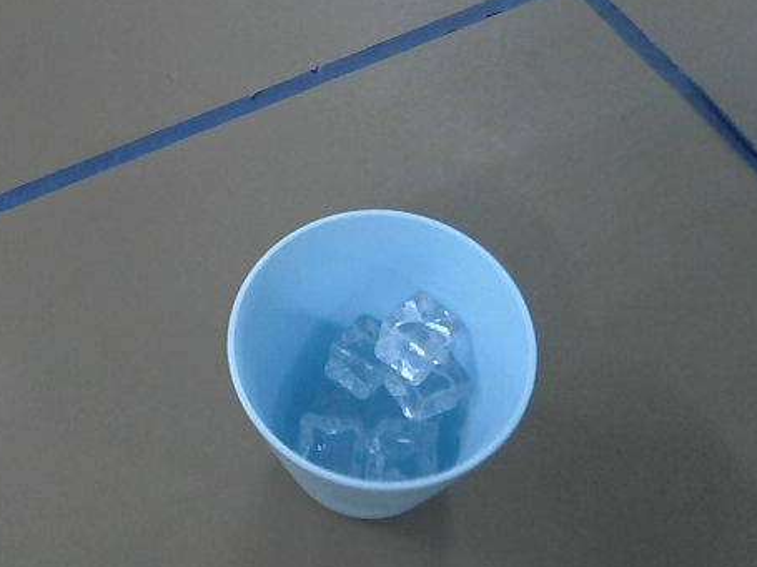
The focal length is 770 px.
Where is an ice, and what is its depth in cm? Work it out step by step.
Location: (418, 333)
Edge pixels: (392, 367), (442, 308)
Span in the image = √((442 - 392)² + (367 - 308)²) = 77 px
Physical span ≈ 2.4 cm
Distance = focal length × physical span / span in the image = 770 × 2.4 / 77 = 24.0 cm
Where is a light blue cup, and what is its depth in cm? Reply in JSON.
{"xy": [346, 266], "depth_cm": 22.5}
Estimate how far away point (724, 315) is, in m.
0.28
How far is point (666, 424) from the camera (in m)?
0.26
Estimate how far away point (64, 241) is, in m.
0.32
